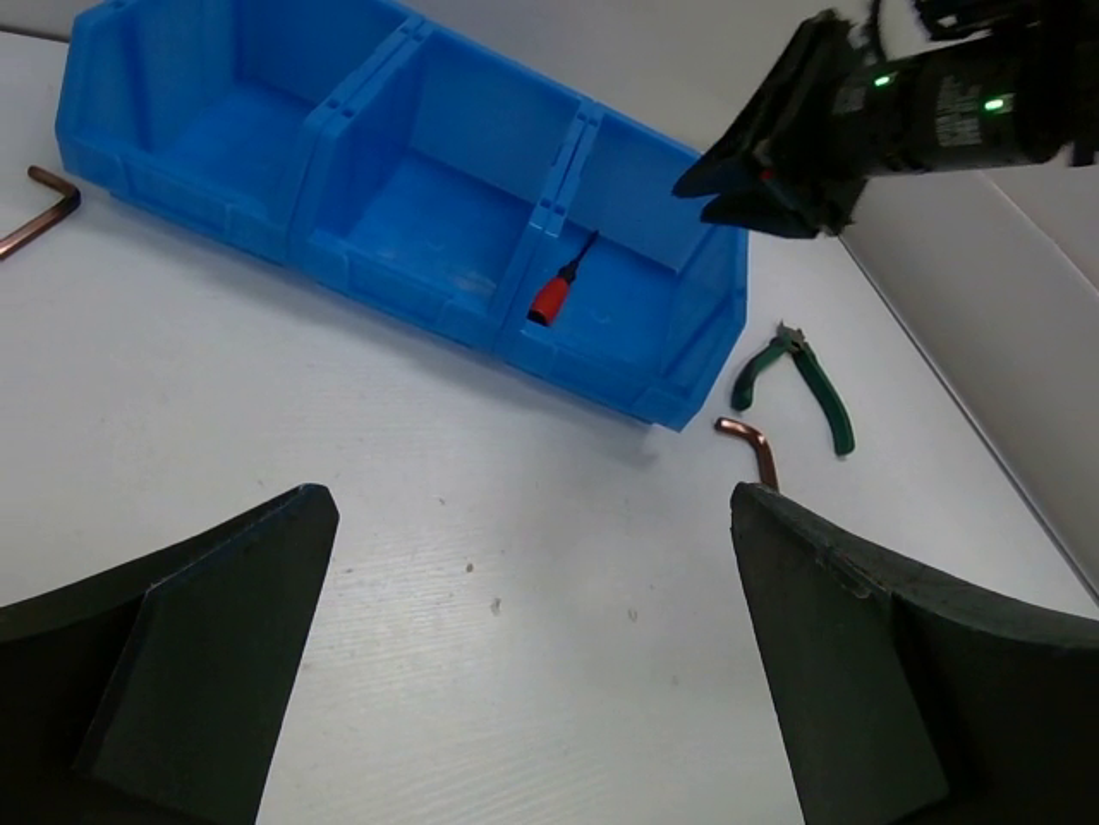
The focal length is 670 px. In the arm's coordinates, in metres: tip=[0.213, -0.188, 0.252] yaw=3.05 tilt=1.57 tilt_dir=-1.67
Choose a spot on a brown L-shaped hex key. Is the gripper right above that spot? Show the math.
Brown L-shaped hex key: pixel (12, 241)
Going straight down, the gripper lands at: (371, 749)
Offset right in the image ≈ -0.268 m
Offset up in the image ≈ 0.270 m
Image right, in the arm's axes = (cos(yaw), sin(yaw)) = (cos(3.05), sin(3.05)) = (-0.996, 0.091)
Image up, in the arm's axes = (-sin(yaw), cos(yaw)) = (-0.091, -0.996)
Move = offset right * image right + offset up * image up = -0.268 * (-0.996, 0.091) + 0.270 * (-0.091, -0.996) = (0.242, -0.293) m
Target = tip + move = (0.213, -0.188) + (0.242, -0.293) = (0.455, -0.481) m
Length of the move = sqrt(0.242^2 + (-0.293)^2) = 0.380 m
Lined up (within 0.02 m)? 0.380 >= 0.02, so no
